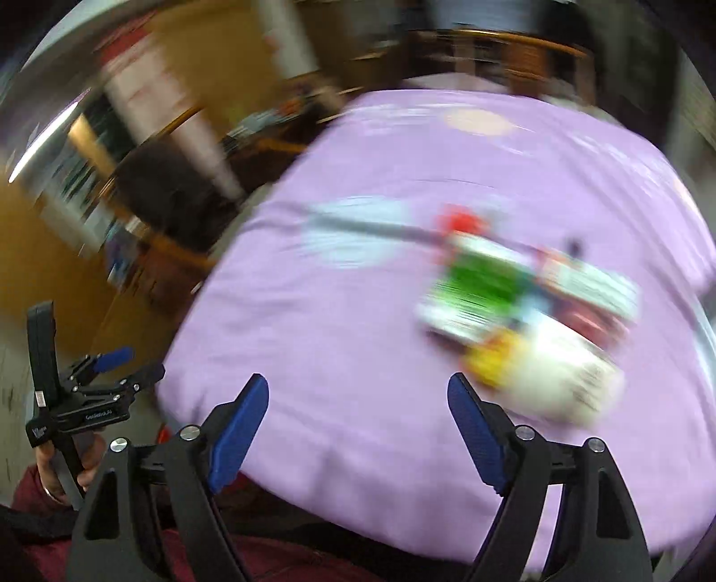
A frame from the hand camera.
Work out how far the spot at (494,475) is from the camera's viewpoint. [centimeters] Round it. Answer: About 7cm
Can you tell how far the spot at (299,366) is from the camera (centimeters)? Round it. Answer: About 28cm
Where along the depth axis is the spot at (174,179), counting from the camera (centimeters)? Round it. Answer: About 67cm
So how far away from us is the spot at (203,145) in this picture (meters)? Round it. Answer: About 1.37m
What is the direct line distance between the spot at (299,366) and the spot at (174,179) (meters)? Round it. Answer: About 0.81m
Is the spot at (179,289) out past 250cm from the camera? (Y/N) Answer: N
